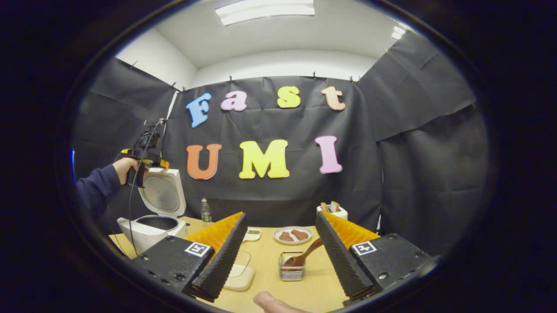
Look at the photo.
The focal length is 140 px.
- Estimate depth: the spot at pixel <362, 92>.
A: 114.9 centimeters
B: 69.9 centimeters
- A
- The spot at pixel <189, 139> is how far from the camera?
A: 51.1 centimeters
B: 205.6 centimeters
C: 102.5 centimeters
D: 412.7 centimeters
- C
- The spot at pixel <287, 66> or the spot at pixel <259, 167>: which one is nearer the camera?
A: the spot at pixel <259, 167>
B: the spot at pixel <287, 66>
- A
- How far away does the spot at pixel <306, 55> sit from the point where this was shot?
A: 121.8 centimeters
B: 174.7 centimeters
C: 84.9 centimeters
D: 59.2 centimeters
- B
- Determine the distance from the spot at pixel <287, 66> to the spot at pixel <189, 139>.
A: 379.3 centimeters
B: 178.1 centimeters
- B
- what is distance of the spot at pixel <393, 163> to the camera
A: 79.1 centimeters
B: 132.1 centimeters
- A
